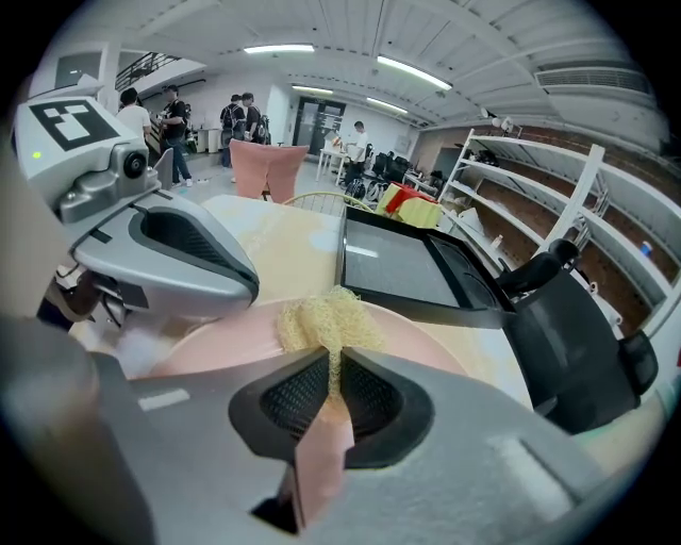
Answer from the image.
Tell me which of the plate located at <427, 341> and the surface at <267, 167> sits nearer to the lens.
The plate located at <427, 341>
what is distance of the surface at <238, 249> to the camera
Approx. 103 millimeters
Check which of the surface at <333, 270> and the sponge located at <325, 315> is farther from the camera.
The surface at <333, 270>
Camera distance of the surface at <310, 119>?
Approx. 4086 millimeters
